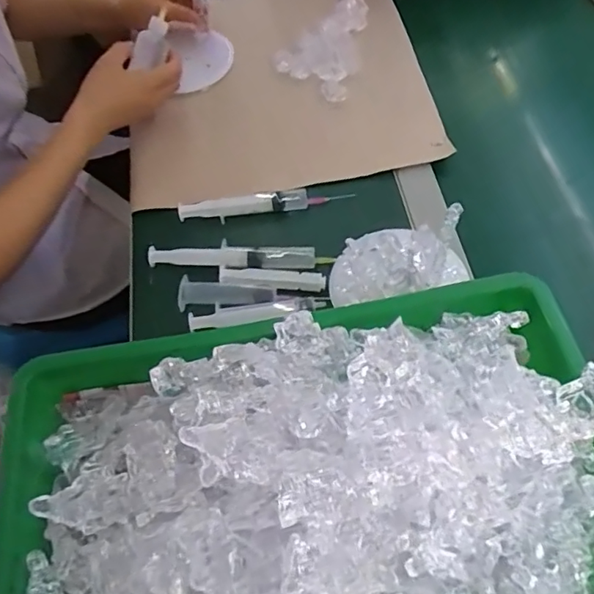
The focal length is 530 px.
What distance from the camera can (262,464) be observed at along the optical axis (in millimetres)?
336

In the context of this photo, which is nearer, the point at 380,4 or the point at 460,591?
the point at 460,591

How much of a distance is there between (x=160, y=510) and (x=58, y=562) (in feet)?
0.261

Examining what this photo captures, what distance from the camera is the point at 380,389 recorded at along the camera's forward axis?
0.344 meters

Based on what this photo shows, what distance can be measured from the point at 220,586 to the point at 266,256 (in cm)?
29.8

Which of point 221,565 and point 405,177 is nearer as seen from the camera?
point 221,565

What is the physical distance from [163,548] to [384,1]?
0.717 meters

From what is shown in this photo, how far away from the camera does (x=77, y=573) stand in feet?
1.187

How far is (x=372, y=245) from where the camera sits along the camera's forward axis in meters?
0.522

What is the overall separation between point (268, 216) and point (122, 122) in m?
0.198

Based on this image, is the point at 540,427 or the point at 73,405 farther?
the point at 73,405

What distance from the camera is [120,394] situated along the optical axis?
1.451 feet

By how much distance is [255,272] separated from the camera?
528 millimetres

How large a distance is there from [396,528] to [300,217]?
1.181ft

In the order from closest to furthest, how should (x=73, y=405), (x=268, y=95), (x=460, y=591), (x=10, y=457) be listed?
(x=460, y=591)
(x=10, y=457)
(x=73, y=405)
(x=268, y=95)

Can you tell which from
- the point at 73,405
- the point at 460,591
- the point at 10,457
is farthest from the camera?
the point at 73,405

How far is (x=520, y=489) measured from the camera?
32.0 centimetres

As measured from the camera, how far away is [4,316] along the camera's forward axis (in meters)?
0.712

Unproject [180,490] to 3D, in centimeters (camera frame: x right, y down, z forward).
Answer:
(-8.0, 13.3, 36.3)

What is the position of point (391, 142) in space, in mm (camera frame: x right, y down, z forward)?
(109, -179, 615)

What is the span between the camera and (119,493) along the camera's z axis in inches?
14.22

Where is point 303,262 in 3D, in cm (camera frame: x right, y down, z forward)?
(0.7, -3.5, 53.1)

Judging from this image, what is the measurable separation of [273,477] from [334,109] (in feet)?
1.598
